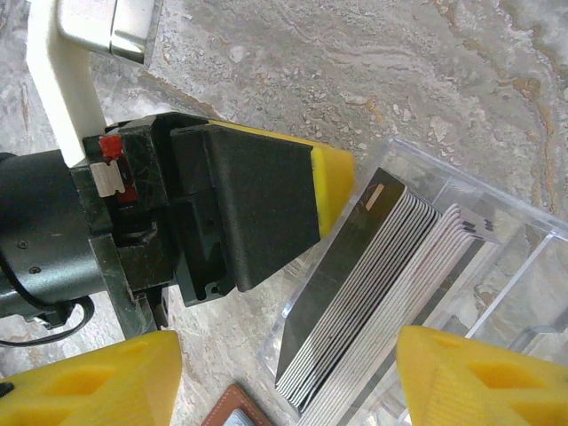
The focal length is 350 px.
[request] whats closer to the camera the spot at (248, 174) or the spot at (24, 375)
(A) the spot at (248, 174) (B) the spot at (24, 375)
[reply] (B)
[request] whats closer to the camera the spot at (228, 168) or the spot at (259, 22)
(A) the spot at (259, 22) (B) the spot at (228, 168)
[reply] (B)
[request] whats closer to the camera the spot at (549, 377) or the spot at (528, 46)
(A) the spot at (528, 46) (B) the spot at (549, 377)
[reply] (B)
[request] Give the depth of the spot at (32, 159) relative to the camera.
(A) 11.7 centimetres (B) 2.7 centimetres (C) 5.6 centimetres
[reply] (A)
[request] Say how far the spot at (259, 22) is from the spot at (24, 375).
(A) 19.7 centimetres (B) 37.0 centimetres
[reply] (A)
